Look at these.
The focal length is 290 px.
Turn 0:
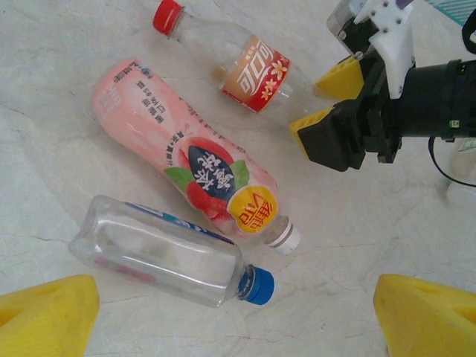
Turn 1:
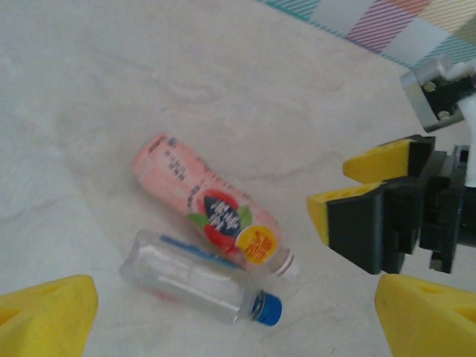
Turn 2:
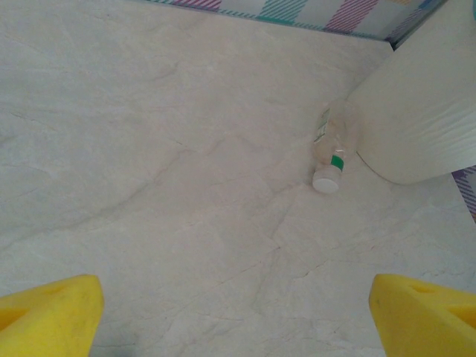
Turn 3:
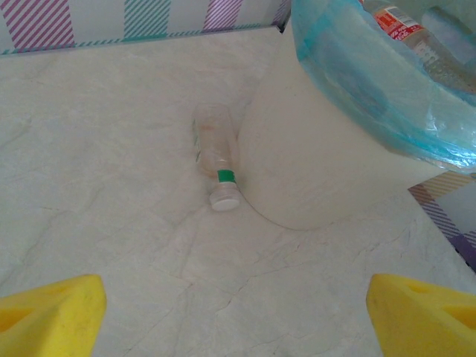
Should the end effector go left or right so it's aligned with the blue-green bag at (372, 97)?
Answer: Right
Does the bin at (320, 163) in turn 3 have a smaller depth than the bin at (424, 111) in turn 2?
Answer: Yes
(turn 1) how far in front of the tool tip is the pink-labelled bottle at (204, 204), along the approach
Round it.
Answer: 18 cm
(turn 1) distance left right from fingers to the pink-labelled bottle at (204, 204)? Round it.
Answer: Left 3 cm
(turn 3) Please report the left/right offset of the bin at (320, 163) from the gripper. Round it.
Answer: Right 9 cm
